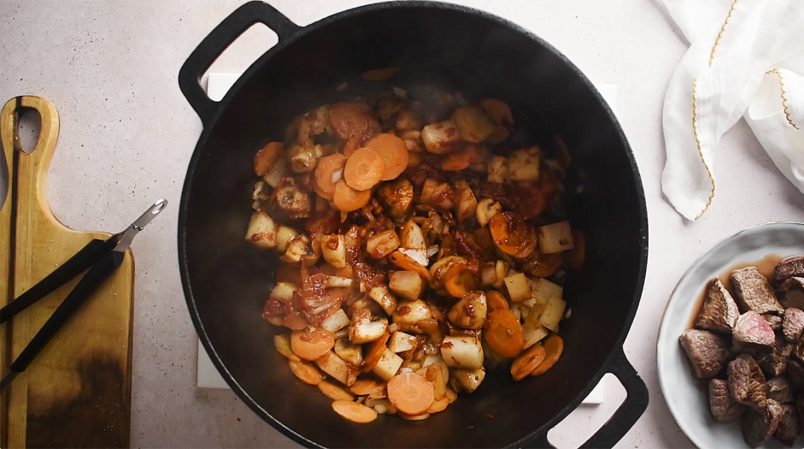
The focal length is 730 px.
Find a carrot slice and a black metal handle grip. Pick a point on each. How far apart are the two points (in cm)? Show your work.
Carrot slice: at (503, 333), depth ≈ 45.2 cm
Black metal handle grip: at (68, 308), depth ≈ 47.6 cm
Offset in the image plane ≈ 27.8 cm
Depth offset = 47.6 - 45.2 = 2.4 cm
Total distance = sqrt(offset in the image plane^2 + depth offset^2) = sqrt(27.8^2 + 2.4^2) = 27.9 cm
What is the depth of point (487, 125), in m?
0.47
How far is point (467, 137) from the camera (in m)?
0.46
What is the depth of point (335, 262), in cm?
45.2
